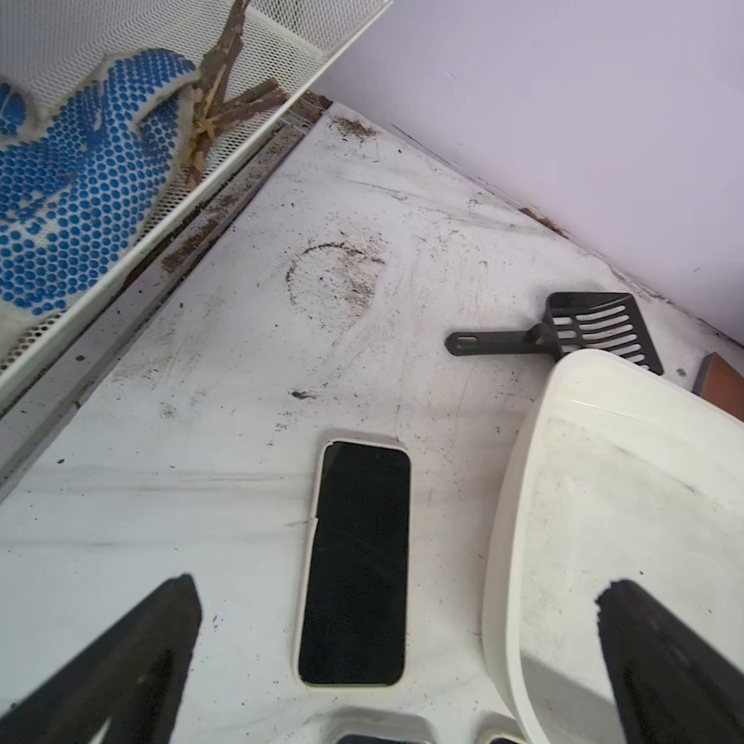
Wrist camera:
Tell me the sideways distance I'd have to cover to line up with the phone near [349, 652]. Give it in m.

left 0.036

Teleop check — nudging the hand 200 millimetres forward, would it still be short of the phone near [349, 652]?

No.

